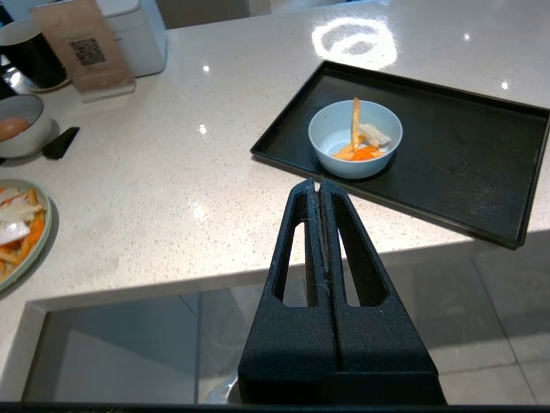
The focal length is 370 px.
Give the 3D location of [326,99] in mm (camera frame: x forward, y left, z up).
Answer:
(605, -83, 173)

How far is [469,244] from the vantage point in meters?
0.43

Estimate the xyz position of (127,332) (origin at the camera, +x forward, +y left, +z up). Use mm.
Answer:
(706, 279, -237)

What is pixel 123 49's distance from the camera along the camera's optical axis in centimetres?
65.0

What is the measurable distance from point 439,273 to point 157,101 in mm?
1045

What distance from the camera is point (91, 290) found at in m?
0.45

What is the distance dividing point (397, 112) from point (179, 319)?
0.76m

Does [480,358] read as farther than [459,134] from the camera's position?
Yes

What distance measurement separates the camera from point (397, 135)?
483 millimetres

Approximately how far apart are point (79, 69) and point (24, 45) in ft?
0.31

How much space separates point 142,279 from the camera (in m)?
0.45

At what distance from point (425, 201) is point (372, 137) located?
110 millimetres

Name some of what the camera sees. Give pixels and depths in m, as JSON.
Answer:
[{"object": "tray", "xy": [463, 155], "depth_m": 0.505}, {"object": "dish", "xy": [355, 137], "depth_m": 0.508}]

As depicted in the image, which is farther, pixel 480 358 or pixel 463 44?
pixel 480 358

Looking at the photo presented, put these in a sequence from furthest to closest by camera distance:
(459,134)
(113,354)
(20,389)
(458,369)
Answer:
(458,369)
(113,354)
(459,134)
(20,389)

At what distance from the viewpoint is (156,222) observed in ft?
1.64

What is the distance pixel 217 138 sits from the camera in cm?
58.4

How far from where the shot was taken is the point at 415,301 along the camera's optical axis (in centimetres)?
120.5
